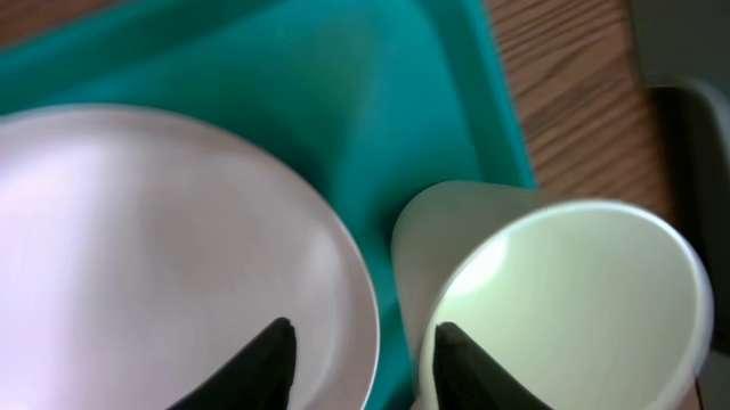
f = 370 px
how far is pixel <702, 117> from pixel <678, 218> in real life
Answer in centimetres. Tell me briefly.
Measured point to point, pixel <678, 218> and pixel <702, 117> are 6.2 cm apart.

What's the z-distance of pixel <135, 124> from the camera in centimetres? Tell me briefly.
Measured from the camera, pixel <135, 124> is 12.7 cm away.

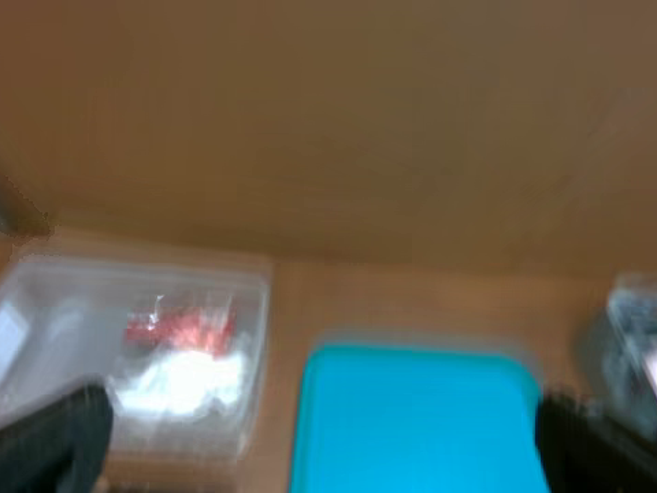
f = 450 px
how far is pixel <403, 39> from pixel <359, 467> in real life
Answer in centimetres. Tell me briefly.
Measured point to point, pixel <359, 467> and pixel <403, 39> are 47.4 cm apart.

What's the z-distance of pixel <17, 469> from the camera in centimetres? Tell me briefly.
Measured from the camera, pixel <17, 469> is 6.6 cm away.

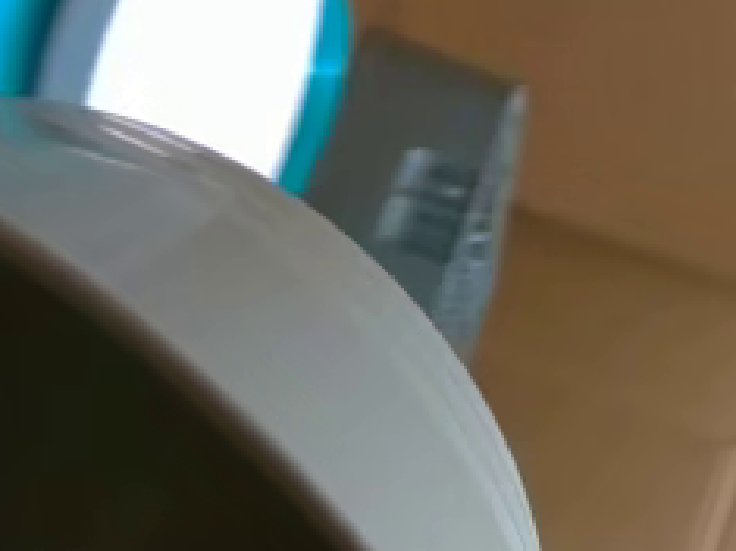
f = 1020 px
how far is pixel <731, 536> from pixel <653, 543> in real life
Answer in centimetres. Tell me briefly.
Measured point to point, pixel <653, 543> and pixel <731, 536> are 9.7 cm apart.

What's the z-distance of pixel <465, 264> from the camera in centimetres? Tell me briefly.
Measured from the camera, pixel <465, 264> is 60.4 cm away.

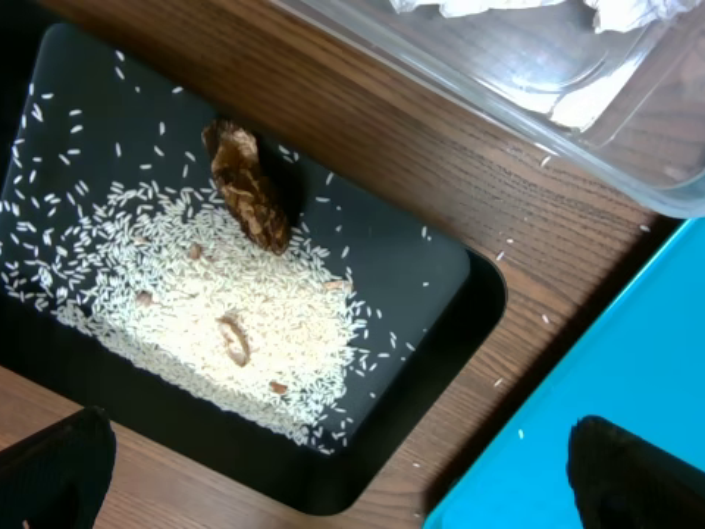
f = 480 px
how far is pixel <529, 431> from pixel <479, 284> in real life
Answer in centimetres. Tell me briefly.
Measured point to point, pixel <479, 284> and pixel <529, 431> are 10.5 cm apart.

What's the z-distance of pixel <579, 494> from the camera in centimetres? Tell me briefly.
Measured from the camera, pixel <579, 494> is 9.3 cm away.

